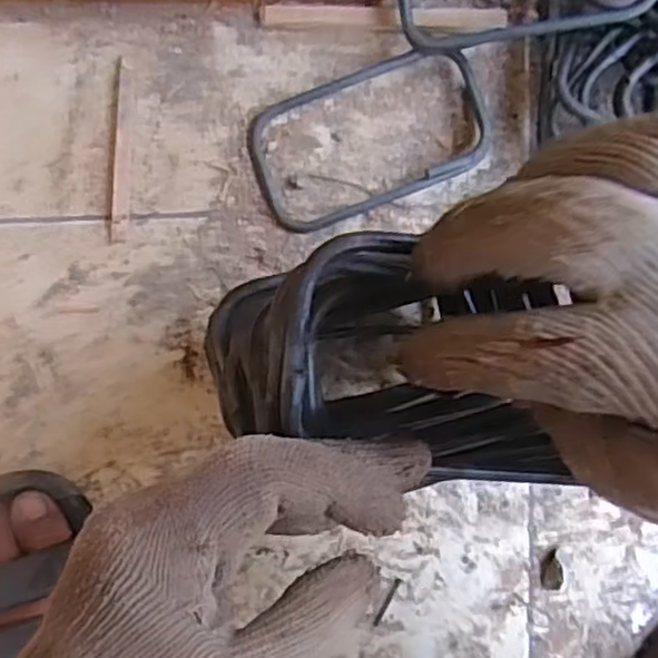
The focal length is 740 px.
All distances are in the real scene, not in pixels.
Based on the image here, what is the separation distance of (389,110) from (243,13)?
0.11 m

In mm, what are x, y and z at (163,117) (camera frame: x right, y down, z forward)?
(-109, -134, 495)

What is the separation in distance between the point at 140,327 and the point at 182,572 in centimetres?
30.9

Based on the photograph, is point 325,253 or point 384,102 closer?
point 325,253

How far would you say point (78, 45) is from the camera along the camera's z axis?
49.1 cm

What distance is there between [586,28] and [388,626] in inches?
15.54

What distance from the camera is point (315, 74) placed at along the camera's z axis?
0.51 metres

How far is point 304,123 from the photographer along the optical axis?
0.50 meters

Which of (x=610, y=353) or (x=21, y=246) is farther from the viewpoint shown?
(x=21, y=246)

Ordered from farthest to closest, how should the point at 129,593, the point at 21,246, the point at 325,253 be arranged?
the point at 21,246 > the point at 325,253 > the point at 129,593

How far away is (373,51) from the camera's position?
510 mm

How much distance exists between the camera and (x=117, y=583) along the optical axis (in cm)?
19.7

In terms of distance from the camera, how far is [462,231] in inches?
8.60

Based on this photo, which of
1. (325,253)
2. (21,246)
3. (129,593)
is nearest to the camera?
(129,593)

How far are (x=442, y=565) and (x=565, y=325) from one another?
13.06 inches

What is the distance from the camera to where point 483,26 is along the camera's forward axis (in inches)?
20.22

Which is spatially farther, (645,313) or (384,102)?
(384,102)

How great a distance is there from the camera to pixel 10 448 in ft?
1.54

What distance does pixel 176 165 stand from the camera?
0.49 metres

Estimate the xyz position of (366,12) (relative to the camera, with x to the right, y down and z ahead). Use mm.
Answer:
(21, -193, 503)

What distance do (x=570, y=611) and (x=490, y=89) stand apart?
35.0cm

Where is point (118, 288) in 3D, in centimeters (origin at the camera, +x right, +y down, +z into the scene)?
(-13.9, -2.6, 48.5)

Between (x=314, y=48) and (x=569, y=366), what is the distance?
1.191 feet
